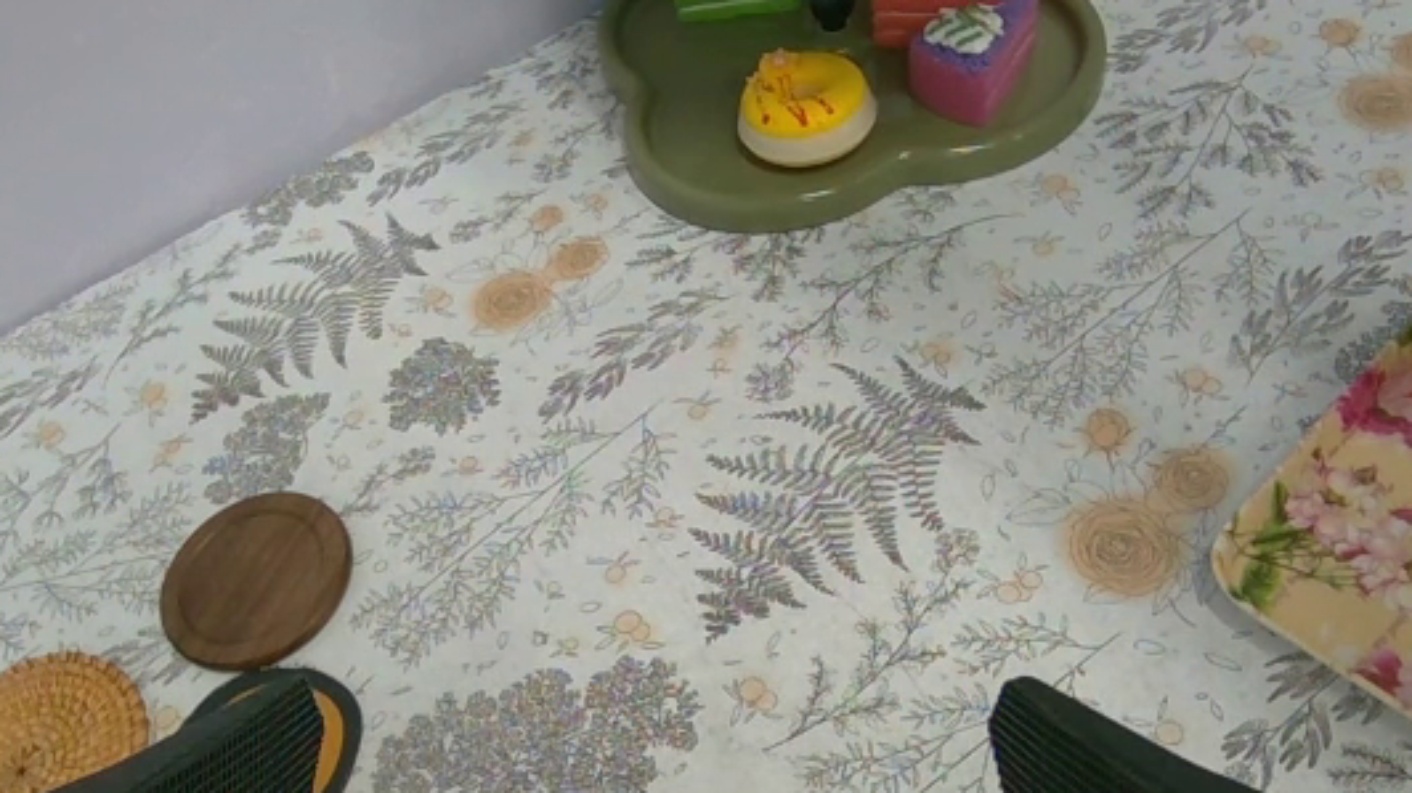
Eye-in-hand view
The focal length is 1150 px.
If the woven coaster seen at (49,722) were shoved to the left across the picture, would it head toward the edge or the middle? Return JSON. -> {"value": "the edge"}
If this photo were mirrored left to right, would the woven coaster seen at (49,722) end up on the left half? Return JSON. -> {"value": "no"}
